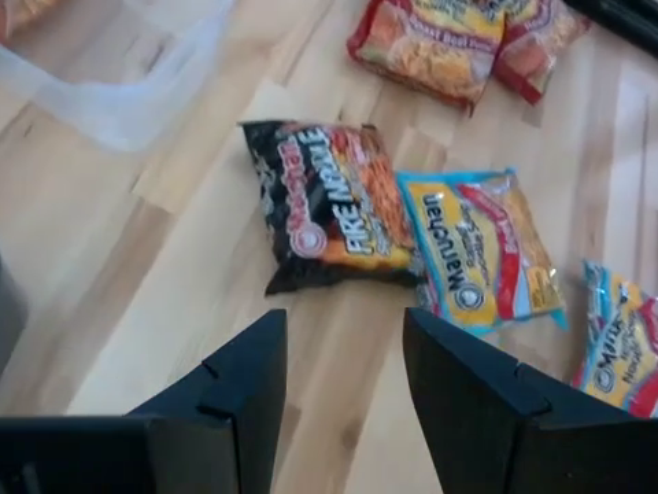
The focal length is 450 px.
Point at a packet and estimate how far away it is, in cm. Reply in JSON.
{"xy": [340, 231], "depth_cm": 29.9}
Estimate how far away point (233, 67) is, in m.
0.37
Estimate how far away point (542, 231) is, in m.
0.41
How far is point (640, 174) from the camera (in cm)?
47.7
